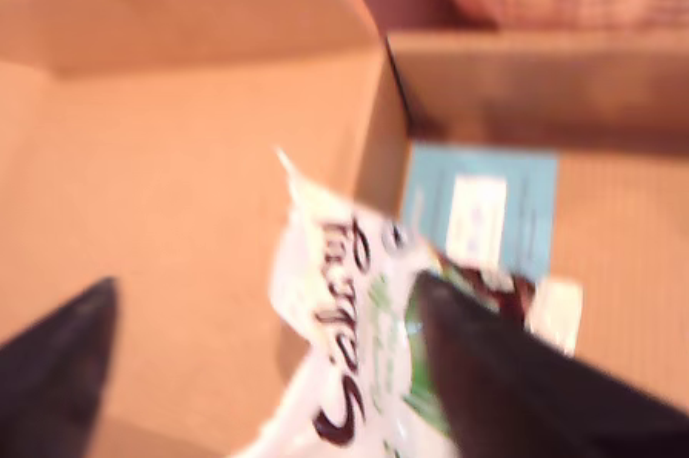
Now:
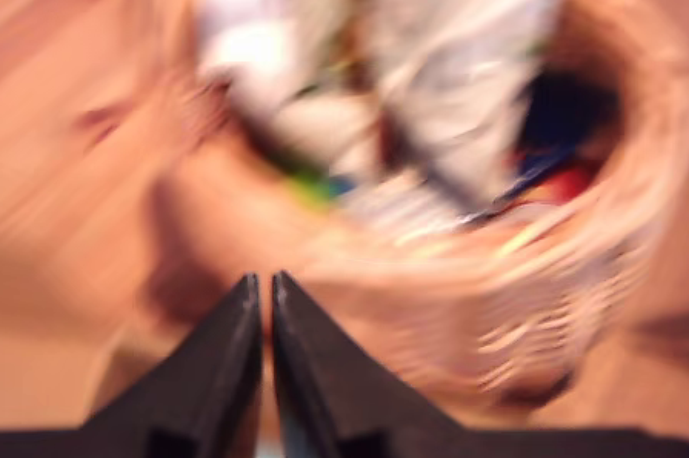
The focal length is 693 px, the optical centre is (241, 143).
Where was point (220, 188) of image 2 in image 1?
out of view
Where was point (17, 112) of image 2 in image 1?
out of view
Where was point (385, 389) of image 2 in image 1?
on the gripper
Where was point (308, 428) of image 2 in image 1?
on the gripper
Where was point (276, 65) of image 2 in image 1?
out of view
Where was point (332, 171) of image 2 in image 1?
out of view
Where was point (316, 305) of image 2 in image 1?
on the gripper
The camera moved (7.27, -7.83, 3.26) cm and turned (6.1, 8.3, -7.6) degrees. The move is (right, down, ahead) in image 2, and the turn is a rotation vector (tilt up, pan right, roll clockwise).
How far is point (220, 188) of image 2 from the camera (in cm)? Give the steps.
In image 1: out of view, so can't triangulate
Estimated depth ≈ 23.0 cm
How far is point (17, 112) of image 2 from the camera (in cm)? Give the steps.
In image 1: out of view, so can't triangulate
Estimated depth ≈ 43.3 cm
